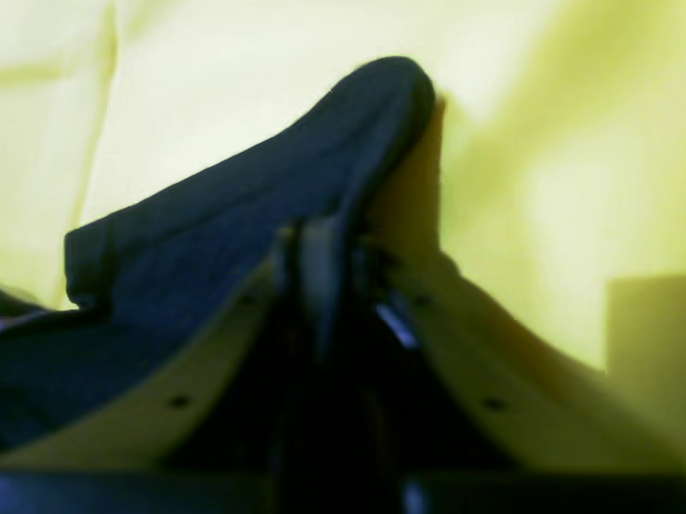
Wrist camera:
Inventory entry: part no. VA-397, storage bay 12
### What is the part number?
The part number is VA-397.

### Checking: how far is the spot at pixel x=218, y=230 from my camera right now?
roughly 13.6 centimeters

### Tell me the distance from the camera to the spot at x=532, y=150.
roughly 10.7 centimeters

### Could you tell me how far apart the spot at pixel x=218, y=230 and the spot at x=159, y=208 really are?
roughly 2.9 centimeters

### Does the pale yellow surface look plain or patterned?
Plain, with soft creases or shadows

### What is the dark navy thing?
A piece of cloth

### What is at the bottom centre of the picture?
Blurry dark gripper fingers

